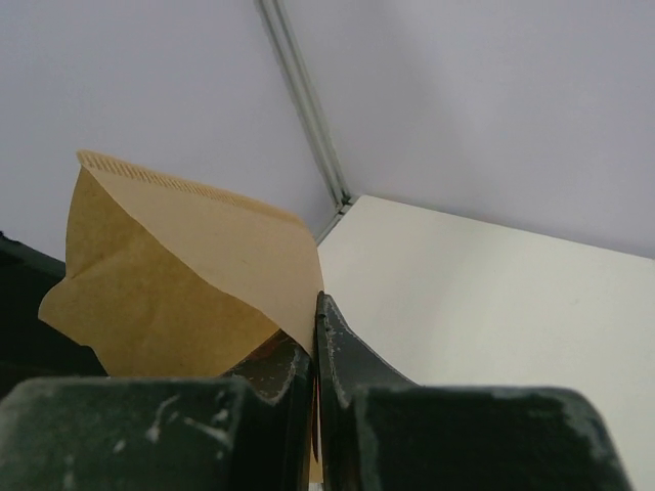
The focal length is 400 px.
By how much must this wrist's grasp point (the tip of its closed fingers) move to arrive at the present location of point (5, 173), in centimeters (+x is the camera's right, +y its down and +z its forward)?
(-35.3, -10.4, 29.0)

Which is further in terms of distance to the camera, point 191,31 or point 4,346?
point 191,31

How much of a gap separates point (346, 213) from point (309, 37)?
1.067 ft

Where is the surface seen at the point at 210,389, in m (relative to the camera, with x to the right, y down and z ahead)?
(-0.010, 0.012, 0.033)

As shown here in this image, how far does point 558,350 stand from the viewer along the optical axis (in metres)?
0.499

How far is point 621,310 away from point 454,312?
0.206 m

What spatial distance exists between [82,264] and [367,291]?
1.803 feet

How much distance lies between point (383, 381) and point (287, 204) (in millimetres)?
714

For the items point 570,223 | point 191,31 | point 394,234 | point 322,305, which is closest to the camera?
point 322,305

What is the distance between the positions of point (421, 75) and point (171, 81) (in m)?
0.350

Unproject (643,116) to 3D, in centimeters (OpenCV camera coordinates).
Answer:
(35.2, -14.8, 44.2)

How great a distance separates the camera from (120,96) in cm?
50.6

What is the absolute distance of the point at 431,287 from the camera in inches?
24.49

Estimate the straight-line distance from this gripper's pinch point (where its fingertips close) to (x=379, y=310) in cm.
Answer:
48.8

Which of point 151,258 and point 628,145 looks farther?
point 628,145

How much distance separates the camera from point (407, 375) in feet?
1.759

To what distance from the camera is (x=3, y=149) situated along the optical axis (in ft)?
1.418

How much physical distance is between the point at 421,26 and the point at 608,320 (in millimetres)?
449

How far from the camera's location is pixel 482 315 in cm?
56.4

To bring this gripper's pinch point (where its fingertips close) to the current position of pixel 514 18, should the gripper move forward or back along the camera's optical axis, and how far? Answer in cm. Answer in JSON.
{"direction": "forward", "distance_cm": 30.1}

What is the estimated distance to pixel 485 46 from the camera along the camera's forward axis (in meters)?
0.489

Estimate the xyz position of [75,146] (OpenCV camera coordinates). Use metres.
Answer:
(-0.307, -0.124, 0.483)

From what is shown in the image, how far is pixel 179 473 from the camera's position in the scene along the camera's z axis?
2.9 centimetres

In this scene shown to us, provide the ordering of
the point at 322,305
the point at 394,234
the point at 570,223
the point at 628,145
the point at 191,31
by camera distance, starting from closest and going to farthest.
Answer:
the point at 322,305 < the point at 628,145 < the point at 191,31 < the point at 570,223 < the point at 394,234

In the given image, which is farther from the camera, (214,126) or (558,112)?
(214,126)

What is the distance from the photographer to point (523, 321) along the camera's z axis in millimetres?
540

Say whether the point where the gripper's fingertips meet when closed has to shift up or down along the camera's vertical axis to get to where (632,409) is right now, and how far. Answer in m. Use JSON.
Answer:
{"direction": "down", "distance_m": 0.155}
